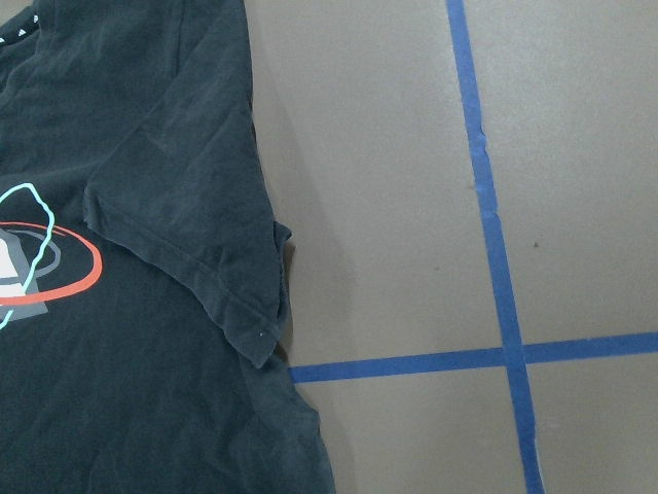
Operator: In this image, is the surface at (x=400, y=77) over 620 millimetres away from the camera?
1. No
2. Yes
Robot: 1. No
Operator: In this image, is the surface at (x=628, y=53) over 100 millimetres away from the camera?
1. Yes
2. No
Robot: 1. Yes
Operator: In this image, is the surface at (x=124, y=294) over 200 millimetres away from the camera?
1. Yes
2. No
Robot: 1. Yes
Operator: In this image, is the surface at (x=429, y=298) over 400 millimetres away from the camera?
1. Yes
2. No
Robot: 2. No
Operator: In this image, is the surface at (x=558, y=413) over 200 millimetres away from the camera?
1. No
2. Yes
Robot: 2. Yes
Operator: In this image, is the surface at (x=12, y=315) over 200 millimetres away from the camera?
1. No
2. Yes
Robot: 2. Yes
